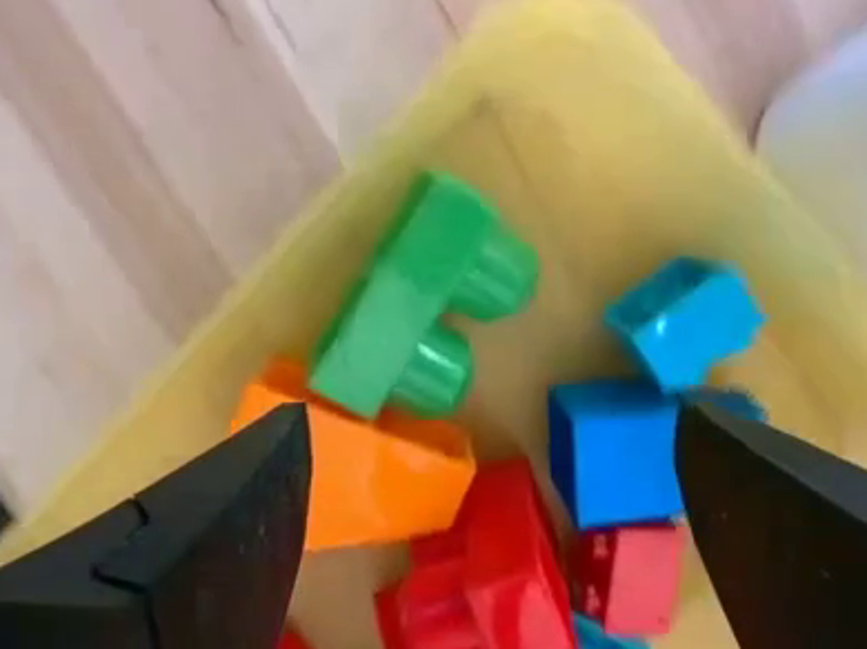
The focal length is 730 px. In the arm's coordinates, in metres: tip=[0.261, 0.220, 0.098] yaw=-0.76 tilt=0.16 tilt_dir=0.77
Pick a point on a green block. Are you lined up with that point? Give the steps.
Green block: at (425, 303)
Spot straight below the gripper: (479, 323)
Error right in the image ≈ -0.015 m
Error up in the image ≈ 0.007 m
Image right, in the arm's axes = (cos(yaw), sin(yaw)) = (cos(-0.76), sin(-0.76)) = (0.725, -0.689)
Image up, in the arm's axes = (-sin(yaw), cos(yaw)) = (0.689, 0.725)
Move = error right × image right + error up × image up = -0.015 × (0.725, -0.689) + 0.007 × (0.689, 0.725) = (-0.006, 0.015) m
Target = tip + move = (0.261, 0.220) + (-0.006, 0.015) = (0.255, 0.235) m
Length of the move = √((-0.006)² + 0.015²) = 0.016 m
Lined up (within 0.02 m)? 0.016 < 0.02, so yes
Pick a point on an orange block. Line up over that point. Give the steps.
Orange block: at (367, 467)
Spot straight below the gripper: (479, 323)
Error right in the image ≈ -0.030 m
Error up in the image ≈ -0.035 m
Image right, in the arm's axes = (cos(yaw), sin(yaw)) = (cos(-0.76), sin(-0.76)) = (0.725, -0.689)
Image up, in the arm's axes = (-sin(yaw), cos(yaw)) = (0.689, 0.725)
Move = error right × image right + error up × image up = -0.030 × (0.725, -0.689) + (-0.035) × (0.689, 0.725) = (-0.046, -0.005) m
Target = tip + move = (0.261, 0.220) + (-0.046, -0.005) = (0.215, 0.215) m
Length of the move = √((-0.046)² + (-0.005)²) = 0.046 m
Already lined up (within 0.02 m)? 0.046 ≥ 0.02, so no
